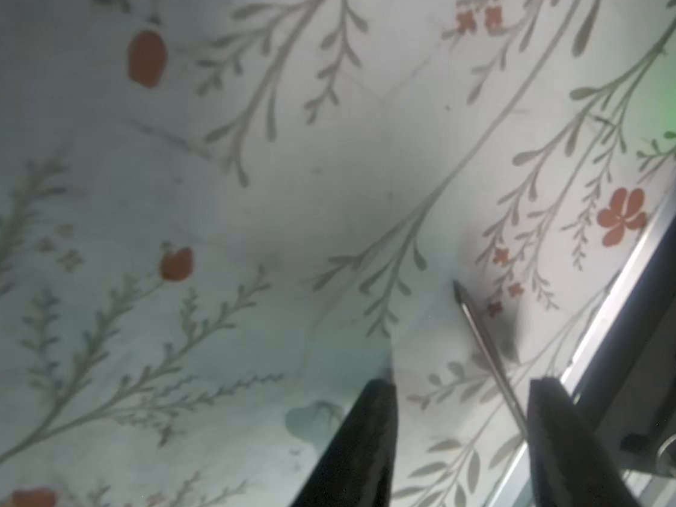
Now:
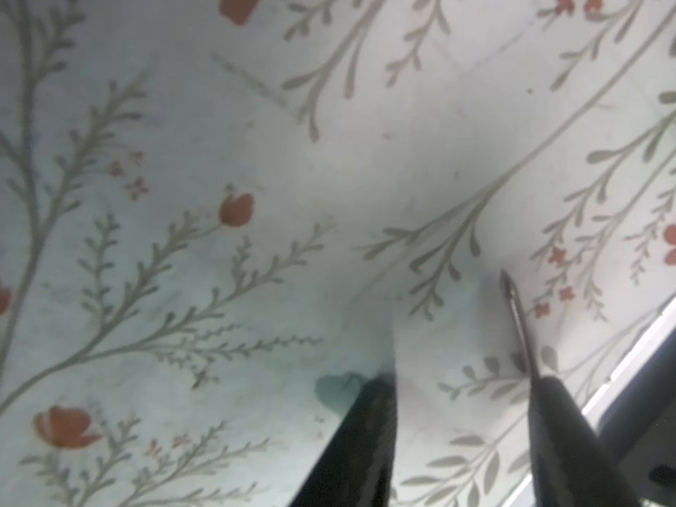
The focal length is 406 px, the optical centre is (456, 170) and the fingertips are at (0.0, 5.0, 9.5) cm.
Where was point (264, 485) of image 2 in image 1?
out of view
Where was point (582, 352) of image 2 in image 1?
[541, 341]
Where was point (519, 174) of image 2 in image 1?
[451, 186]
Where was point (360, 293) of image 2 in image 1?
[314, 323]
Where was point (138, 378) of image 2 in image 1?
[101, 446]
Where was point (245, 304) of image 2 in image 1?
[200, 353]
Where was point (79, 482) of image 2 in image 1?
out of view
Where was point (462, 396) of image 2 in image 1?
[432, 404]
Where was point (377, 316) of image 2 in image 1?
[335, 343]
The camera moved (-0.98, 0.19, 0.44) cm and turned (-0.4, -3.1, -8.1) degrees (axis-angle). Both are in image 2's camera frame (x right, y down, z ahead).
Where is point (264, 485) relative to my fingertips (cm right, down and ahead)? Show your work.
Match in image 1: out of view, so can't triangulate
Depth by eye ≈ 9.9 cm
Right of the camera ≈ -4.7 cm
Down from the camera ≈ 7.2 cm
From the fingertips = (right, down, depth) - fingertips = (-4.7, 7.2, 9.9) - (0.0, 5.0, 9.5) = (-4.7, 2.2, 0.4) cm
Between the fingers? no
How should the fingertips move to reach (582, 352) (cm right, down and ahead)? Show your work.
Match in image 1: (541, 341)
Lens distortion: small
With the camera's turn undone = (541, 341) rotated by (0.4, 3.1, 8.1) degrees = (539, 351)
Parallax in x = 539 - 582 = -43 px
Pixels from centre = 539 - 456 = 83 px
Depth = (focal length × move right - pixels from centre × move ahead) / parallax = (406 × (-0.98) - 83 × 0.44) / (-43) = (-397.88 - 36.52) / (-43) = -434.4 / (-43) = 10.1 cm
Right of the camera ≈ 3.1 cm
Down from the camera ≈ 4.2 cm
From the fingertips = (right, down, depth) - fingertips = (3.1, 4.2, 10.1) - (0.0, 5.0, 9.5) = (3.1, -0.8, 0.6) cm
Between the fingers? maybe
